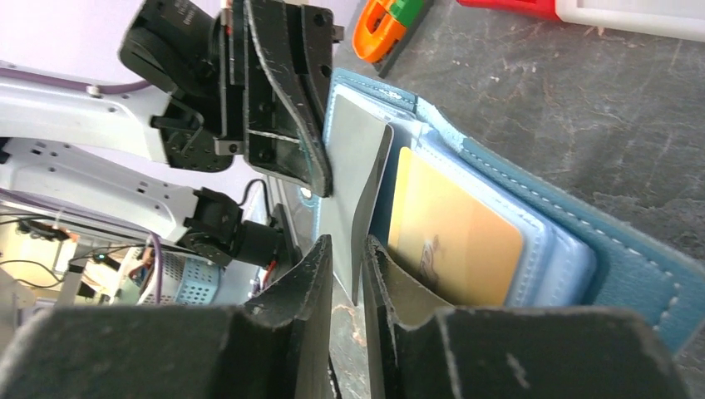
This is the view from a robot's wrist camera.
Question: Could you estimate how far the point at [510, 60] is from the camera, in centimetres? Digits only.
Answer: 26.6

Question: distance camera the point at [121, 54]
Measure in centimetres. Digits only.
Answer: 27.3

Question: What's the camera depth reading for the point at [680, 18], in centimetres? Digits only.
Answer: 14.5

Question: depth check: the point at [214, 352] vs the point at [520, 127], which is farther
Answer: point at [520, 127]

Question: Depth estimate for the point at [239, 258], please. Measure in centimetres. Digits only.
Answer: 52.2

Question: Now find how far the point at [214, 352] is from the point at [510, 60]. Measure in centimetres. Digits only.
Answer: 29.4

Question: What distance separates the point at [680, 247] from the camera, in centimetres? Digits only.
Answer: 14.7

